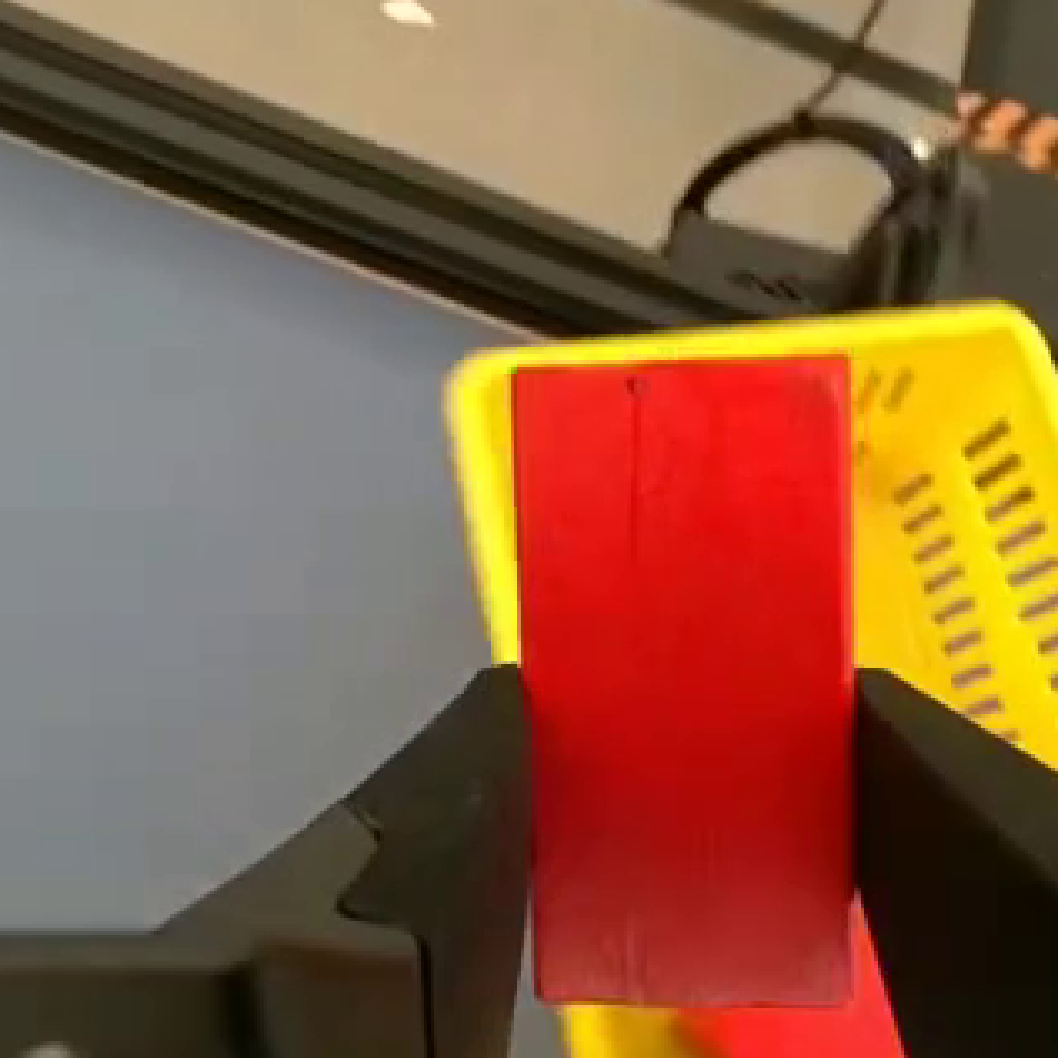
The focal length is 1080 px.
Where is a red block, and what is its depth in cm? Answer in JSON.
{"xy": [679, 458], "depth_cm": 9.9}
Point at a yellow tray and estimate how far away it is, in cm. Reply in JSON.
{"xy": [996, 592], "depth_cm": 21.6}
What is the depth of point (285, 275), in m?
0.24
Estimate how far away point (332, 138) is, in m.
0.24
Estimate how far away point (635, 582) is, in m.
0.10
